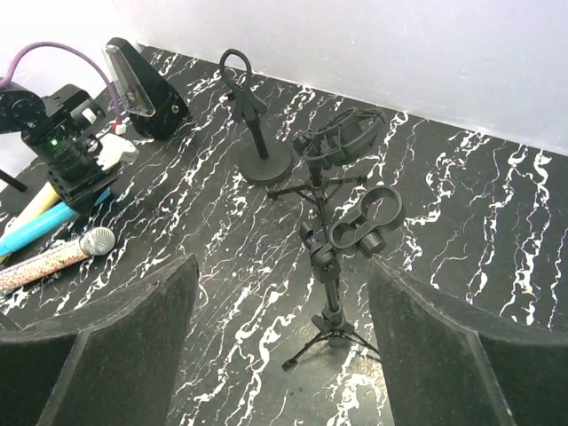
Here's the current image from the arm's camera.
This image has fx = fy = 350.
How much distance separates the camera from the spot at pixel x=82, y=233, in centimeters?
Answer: Somewhere near 68.2 cm.
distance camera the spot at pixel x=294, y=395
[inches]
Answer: I'd estimate 19.1 in.
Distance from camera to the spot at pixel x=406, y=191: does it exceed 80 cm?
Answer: no
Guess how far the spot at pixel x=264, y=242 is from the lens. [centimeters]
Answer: 60.9 cm from the camera.
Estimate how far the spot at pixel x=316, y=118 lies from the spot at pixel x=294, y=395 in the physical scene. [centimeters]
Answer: About 52.2 cm.
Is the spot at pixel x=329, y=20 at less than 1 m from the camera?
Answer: yes
